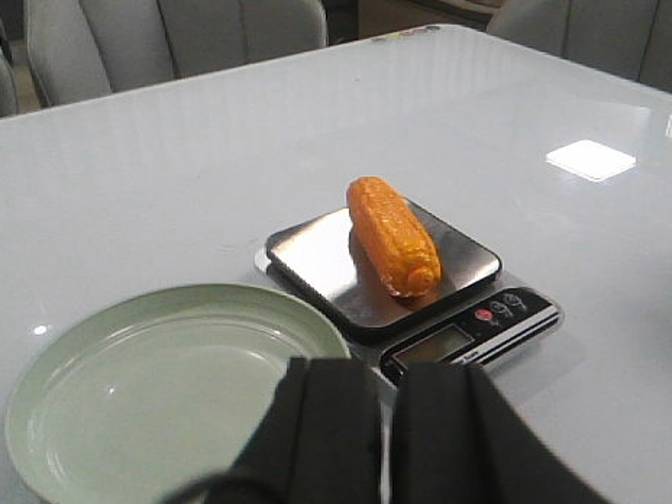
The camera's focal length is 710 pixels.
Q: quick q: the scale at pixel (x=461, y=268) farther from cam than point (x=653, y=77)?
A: Nope
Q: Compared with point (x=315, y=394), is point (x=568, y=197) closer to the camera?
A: Nope
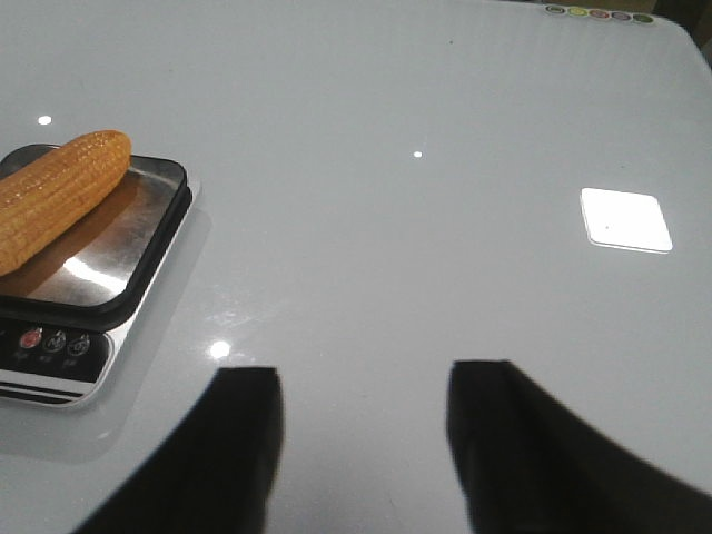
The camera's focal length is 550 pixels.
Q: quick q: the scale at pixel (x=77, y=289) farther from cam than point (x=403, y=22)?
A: Nope
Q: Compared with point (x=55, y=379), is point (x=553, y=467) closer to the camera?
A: Yep
